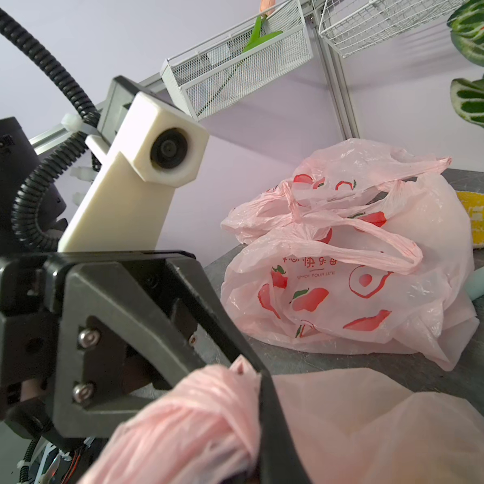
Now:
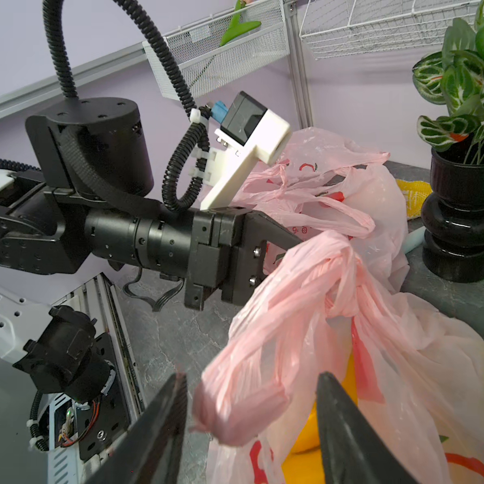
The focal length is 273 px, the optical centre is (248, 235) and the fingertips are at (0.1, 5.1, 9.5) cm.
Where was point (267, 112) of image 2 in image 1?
[136, 97]
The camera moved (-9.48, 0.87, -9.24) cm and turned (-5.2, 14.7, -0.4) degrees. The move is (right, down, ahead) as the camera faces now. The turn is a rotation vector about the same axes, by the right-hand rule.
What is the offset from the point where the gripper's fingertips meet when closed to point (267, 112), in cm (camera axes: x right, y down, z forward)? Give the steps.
In image 1: (136, 97)
Lens distortion: small
Corrected for the turn = (136, 97) rotated by (5.2, -14.7, 0.4) degrees = (33, 37)
Disparity in x = 33 - 267 = -234 px
Pixels from centre = 33 - 248 = -215 px
Depth = (focal length * move right - pixels from centre * move ahead) / disparity = (273 * (-9.48) - (-215) * (-9.24)) / (-234) = (-2588.04 - 1986.6) / (-234) = -4574.64 / (-234) = 19.5 cm
Right of the camera: about 1.3 cm
Down from the camera: about -8.2 cm
Offset = (right, down, depth) - fingertips = (1.3, -8.2, 19.5) - (0.1, 5.1, 9.5) = (1.2, -13.3, 10.0) cm
If I closed now, would that point be between the fingertips? no
